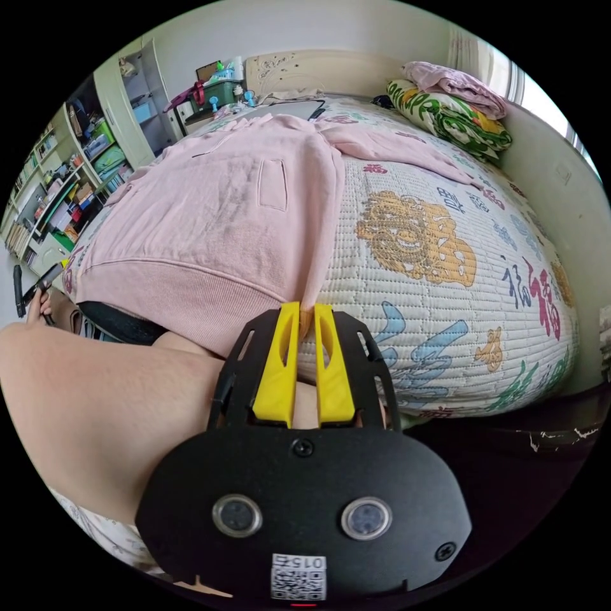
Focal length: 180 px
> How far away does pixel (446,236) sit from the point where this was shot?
21.3cm.
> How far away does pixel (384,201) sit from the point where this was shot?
23.4cm.
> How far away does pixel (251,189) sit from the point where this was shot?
21.6cm.
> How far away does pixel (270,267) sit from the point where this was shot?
18.7cm.
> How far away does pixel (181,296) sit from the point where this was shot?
18.3cm.
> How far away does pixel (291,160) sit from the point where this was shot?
25.9cm.
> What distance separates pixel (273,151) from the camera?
27.3cm.
